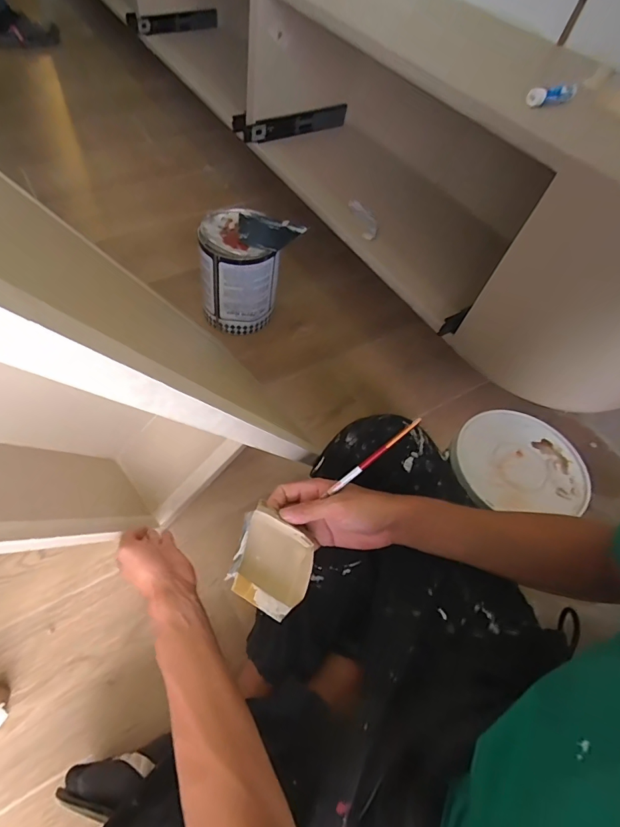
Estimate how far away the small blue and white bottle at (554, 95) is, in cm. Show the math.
Endpoints: (524, 99), (576, 92)
Real size ≈ 6.4 cm
Apparent size = √((576 − 524)² + (99 − 92)²) = 52 px
Focal length ≈ 420 px
Distance = focal length × real size ÷ apparent size = 420 × 6.4 ÷ 52 = 51.7 cm
